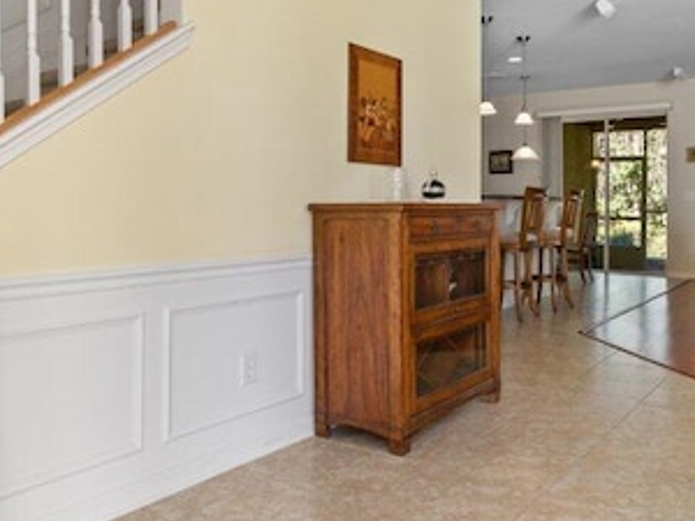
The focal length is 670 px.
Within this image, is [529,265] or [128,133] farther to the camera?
[529,265]

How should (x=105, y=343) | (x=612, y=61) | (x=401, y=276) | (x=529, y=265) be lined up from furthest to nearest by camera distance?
(x=612, y=61) → (x=529, y=265) → (x=401, y=276) → (x=105, y=343)

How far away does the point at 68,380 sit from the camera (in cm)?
211

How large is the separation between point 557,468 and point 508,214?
13.0 feet

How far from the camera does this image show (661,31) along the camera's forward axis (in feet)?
20.9

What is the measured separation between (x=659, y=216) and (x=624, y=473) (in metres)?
7.88

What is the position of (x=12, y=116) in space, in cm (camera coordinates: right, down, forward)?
(-94, -41, 194)

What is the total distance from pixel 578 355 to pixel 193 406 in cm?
285

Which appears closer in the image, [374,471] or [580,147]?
[374,471]

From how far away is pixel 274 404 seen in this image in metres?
2.81

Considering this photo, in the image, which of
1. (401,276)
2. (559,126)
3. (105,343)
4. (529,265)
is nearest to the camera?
(105,343)

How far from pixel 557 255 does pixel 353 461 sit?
16.0 feet

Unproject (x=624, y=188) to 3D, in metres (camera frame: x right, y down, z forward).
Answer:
(4.15, -1.08, 9.81)

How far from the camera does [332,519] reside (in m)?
2.19

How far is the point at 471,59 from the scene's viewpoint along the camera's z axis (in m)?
3.97

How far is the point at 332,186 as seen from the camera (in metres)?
3.05

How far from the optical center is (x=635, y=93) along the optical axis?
8.81 metres

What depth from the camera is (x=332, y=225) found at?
287 centimetres

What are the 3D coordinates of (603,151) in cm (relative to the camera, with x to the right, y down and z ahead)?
(391, -167, 998)

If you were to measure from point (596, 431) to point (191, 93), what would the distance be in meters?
2.20

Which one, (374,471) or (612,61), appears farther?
(612,61)

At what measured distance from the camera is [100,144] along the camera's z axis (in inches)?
84.0

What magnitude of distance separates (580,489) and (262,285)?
1391 millimetres
